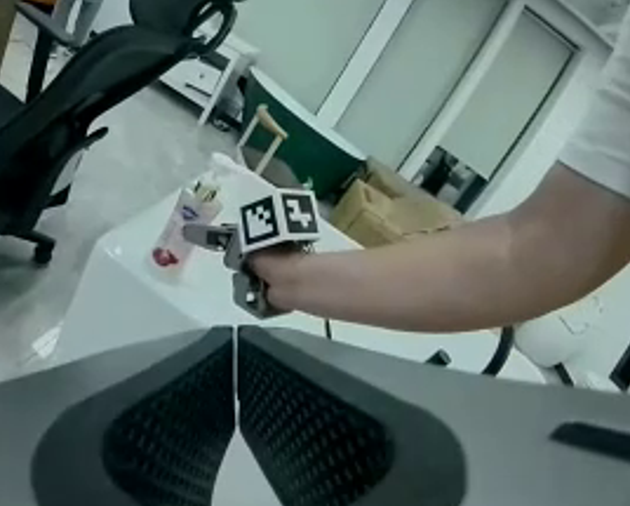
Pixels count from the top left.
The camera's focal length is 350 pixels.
If you measured from the camera, how much farther would point (252, 95) be than the bottle at (182, 222)? In cm, please.
212 centimetres
Can you tell how far point (191, 95) is from the camera? In cm, please.
275 centimetres
Could you estimate how far point (179, 69) is from the camera? In cm, please.
263 centimetres
Could you estimate how far point (311, 149) is from the camera? In cm, please.
277 centimetres
